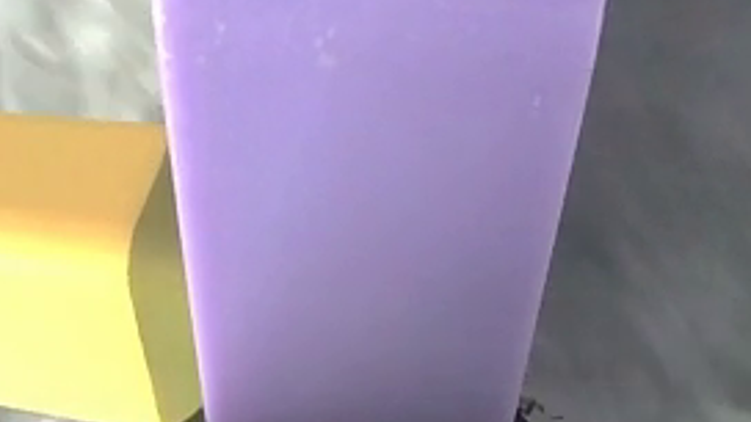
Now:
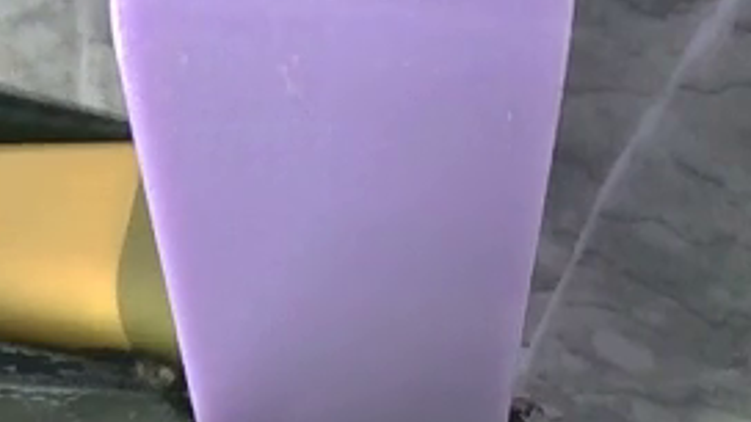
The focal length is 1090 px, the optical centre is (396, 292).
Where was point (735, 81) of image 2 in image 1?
moved
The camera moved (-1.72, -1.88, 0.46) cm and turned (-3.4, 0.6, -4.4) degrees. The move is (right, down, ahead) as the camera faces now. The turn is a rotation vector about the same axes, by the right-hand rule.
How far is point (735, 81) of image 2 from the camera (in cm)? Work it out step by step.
In image 1: it moved, so can't triangulate
Depth ≈ 11.9 cm
